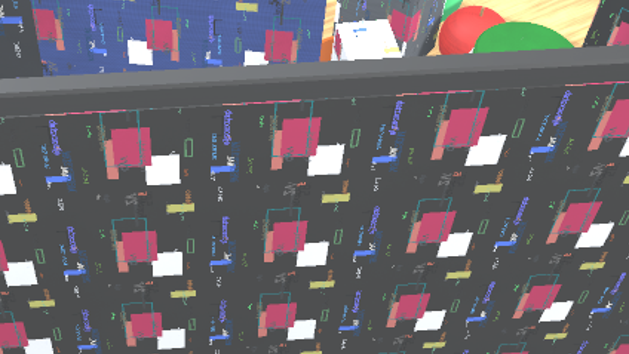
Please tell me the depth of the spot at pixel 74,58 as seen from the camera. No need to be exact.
671 mm.
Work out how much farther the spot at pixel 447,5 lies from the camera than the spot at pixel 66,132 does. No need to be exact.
675 mm.
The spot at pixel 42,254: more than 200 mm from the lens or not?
Yes.
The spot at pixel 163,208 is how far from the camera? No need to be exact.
331 mm.
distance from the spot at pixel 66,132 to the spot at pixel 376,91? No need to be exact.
96 mm.
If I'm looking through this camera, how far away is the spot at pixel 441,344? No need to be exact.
432 mm.
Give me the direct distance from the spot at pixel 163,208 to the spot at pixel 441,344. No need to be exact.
158 mm.
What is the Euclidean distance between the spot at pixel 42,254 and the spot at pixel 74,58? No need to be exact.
355 mm.
